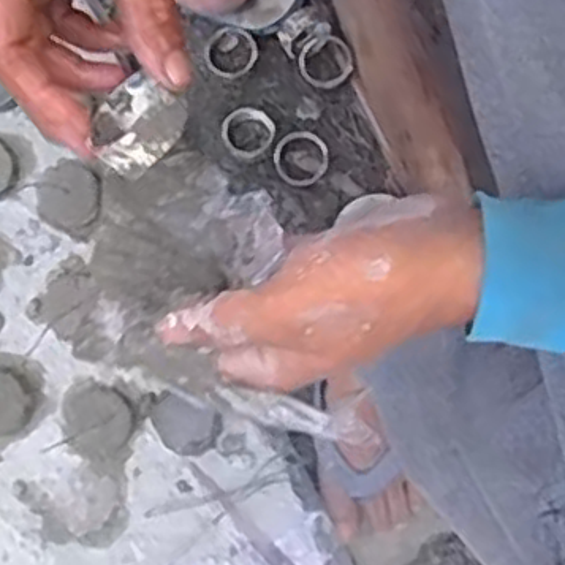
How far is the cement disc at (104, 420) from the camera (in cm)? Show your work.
Edge pixels: (94, 381), (94, 459)
True size ~ 5.5 cm
Size in pixels = 459 - 381 = 78 px
Focal length ~ 940 px
Distance from the camera = focal length * true size / size in pixels = 940 * 5.5 / 78 = 66.3 cm
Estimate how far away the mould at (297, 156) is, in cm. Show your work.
Edge pixels: (271, 159), (330, 159)
True size ~ 4.7 cm
Size in pixels = 330 - 271 = 59 px
Distance from the camera = focal length * true size / size in pixels = 940 * 4.7 / 59 = 74.9 cm
